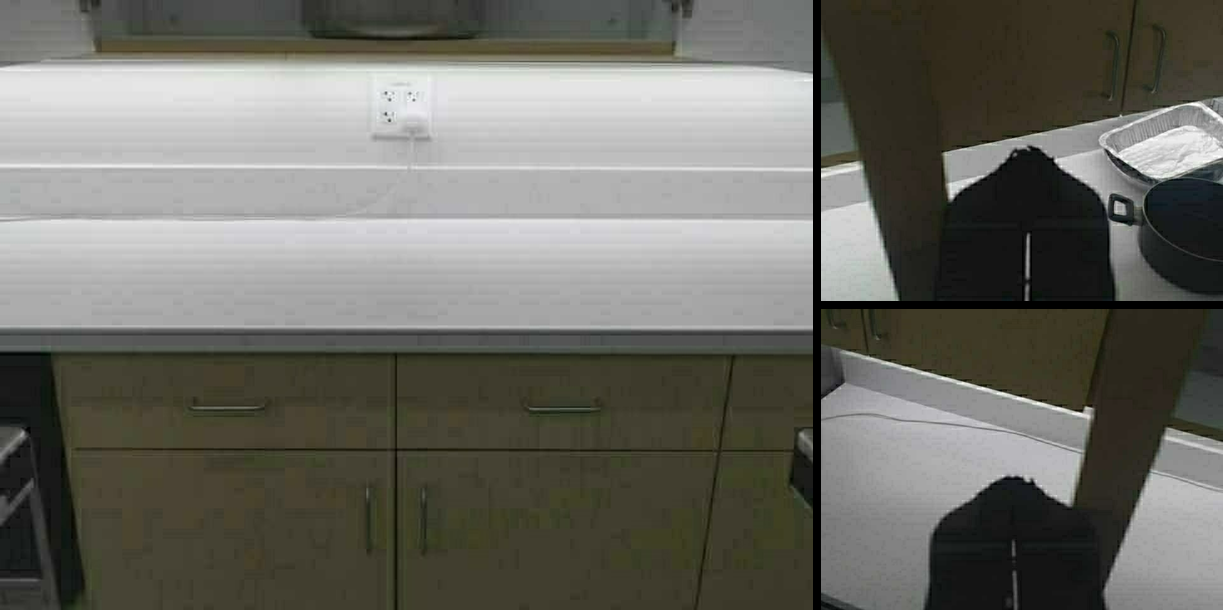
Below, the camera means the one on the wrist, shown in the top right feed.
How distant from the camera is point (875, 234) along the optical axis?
0.799 m
